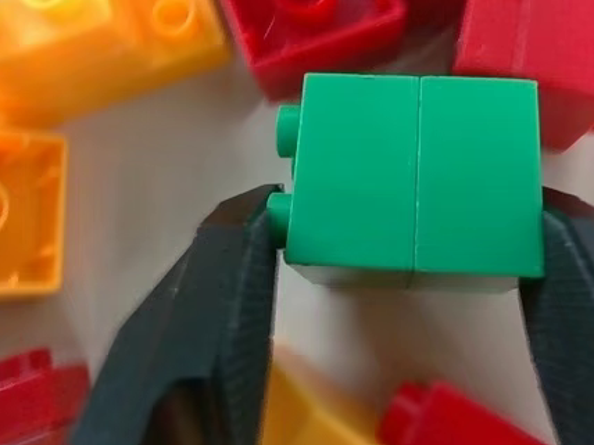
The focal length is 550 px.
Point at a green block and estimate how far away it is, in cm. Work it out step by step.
Location: (478, 225)
Endpoints: (418, 181), (540, 185)
Size in pixels = sqrt((540 - 418)^2 + (185 - 181)^2) = 122 px
True size ≈ 1.8 cm
Distance = focal length * true size / size in pixels = 550 * 1.8 / 122 = 8.1 cm
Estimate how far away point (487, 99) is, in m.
0.087
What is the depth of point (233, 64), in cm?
12.4
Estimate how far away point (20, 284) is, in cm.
9.7
